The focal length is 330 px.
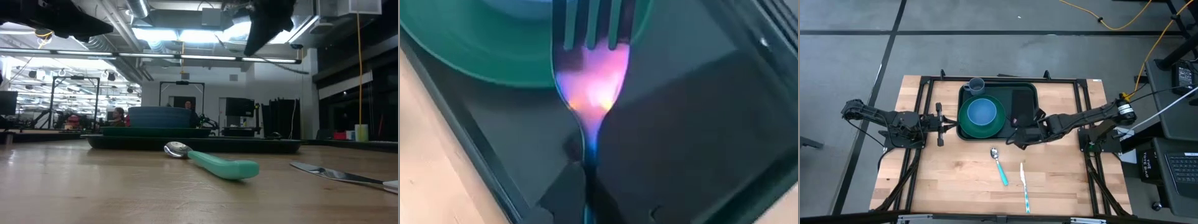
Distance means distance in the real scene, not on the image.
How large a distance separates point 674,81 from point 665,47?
0.041m

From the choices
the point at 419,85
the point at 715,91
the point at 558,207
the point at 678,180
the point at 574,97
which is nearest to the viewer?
the point at 558,207

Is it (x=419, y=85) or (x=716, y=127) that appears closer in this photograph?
(x=419, y=85)

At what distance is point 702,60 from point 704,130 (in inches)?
3.23

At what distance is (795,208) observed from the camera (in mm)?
357

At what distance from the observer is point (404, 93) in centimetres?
26.4

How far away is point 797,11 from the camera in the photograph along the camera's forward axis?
0.466 meters

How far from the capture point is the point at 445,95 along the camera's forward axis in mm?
273

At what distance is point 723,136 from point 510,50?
229 mm

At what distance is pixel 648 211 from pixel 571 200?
0.017 meters

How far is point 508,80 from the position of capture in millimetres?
277

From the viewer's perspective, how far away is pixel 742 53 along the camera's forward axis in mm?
395

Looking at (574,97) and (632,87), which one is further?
(632,87)

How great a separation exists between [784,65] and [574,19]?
36.9cm

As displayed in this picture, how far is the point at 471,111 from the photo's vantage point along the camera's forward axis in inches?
10.95

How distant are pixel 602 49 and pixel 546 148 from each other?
0.198 metres

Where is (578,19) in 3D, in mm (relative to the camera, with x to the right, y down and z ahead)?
(-7, -30, 107)

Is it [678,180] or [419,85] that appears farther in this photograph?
[678,180]

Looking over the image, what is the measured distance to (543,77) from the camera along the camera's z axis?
290 millimetres

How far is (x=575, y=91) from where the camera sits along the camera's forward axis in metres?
0.104

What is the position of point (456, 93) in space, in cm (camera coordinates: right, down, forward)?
(-12.7, -1.7, 27.7)

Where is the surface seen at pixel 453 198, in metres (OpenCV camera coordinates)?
(-0.120, 0.071, 0.252)

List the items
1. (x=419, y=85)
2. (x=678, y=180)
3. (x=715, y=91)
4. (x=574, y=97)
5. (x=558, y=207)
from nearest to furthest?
(x=558, y=207), (x=574, y=97), (x=419, y=85), (x=678, y=180), (x=715, y=91)
